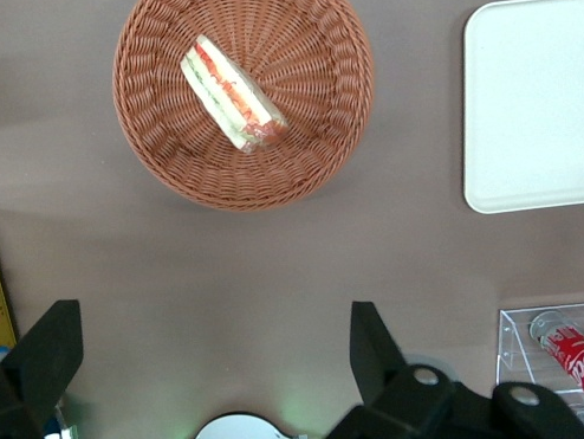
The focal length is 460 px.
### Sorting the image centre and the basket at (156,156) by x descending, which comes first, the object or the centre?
the centre

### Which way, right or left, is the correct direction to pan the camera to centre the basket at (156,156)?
left

